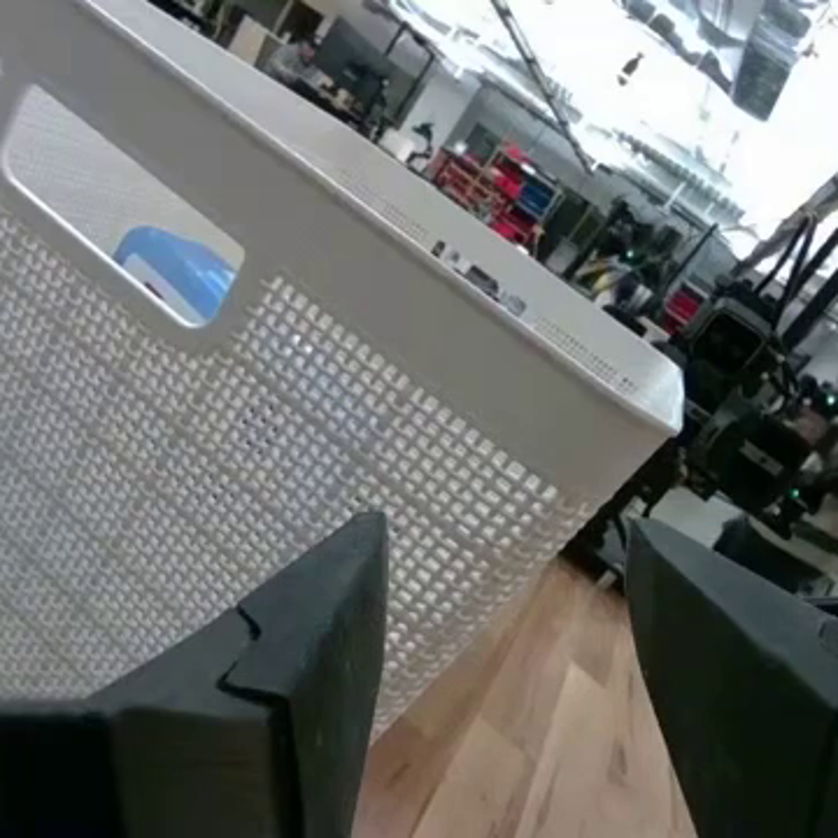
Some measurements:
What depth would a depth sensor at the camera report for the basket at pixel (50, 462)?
21.9 centimeters
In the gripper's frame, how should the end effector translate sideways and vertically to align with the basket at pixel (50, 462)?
12.7 centimeters left; 3.0 centimeters down
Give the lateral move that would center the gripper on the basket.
12.7 centimeters left
